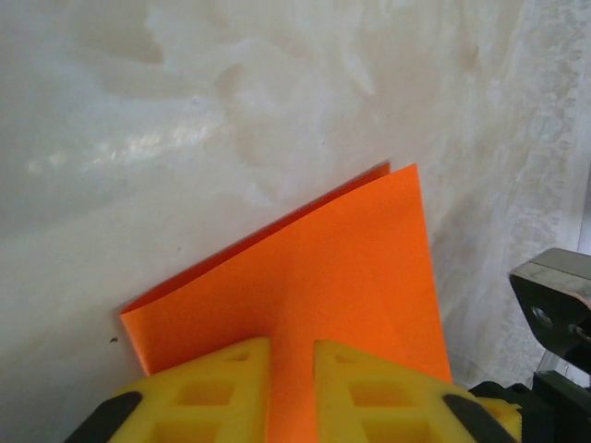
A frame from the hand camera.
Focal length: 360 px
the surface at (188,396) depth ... 7.1 cm
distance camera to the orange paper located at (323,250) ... 10.6 cm
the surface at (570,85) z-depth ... 30.6 cm
